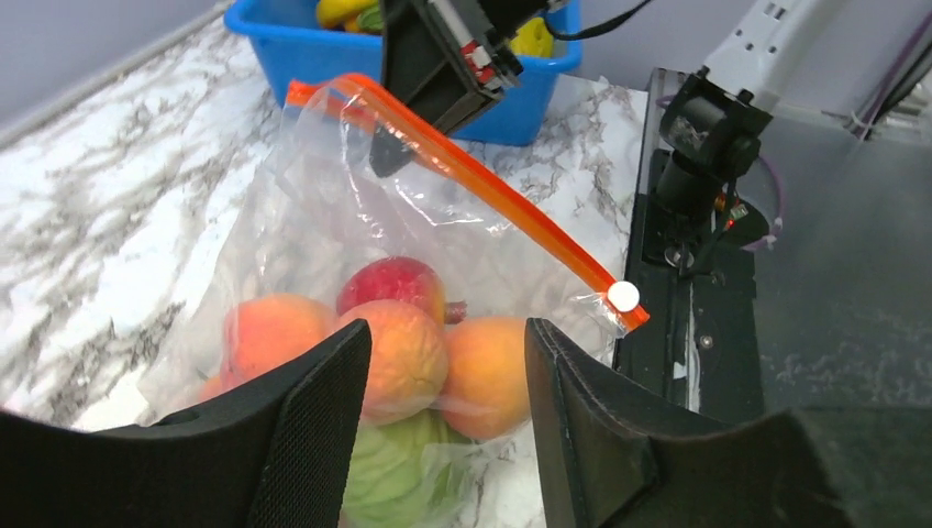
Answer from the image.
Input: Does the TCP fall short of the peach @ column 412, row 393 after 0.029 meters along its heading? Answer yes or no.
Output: No
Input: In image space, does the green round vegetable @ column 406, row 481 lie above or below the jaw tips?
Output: Below
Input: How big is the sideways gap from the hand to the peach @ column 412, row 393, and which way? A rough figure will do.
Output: Left: 0.02 meters
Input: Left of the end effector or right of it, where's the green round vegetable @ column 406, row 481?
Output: Left
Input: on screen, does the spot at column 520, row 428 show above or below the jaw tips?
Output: Below
